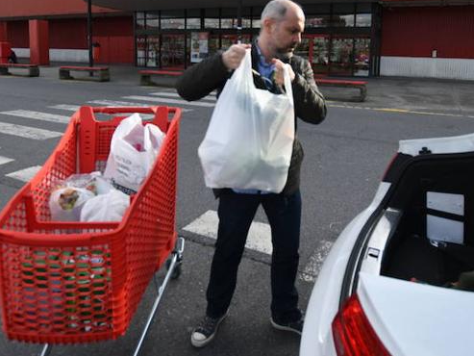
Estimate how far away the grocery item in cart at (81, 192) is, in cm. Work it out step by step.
Edge pixels: (50, 219), (100, 172)
Actual size ~ 34.2 cm
Size in the image = sqrt((100 - 50)**2 + (219 - 172)**2) = 69 px
Focal length ~ 520 px
Distance from the camera = focal length * actual size / size in the image = 520 * 34.2 / 69 = 257.7 cm
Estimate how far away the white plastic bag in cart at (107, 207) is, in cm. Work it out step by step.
Edge pixels: (83, 205), (129, 205)
Actual size ~ 22.6 cm
Size in the image = 129 - 83 = 46 px
Distance from the camera = focal length * actual size / size in the image = 520 * 22.6 / 46 = 255.5 cm
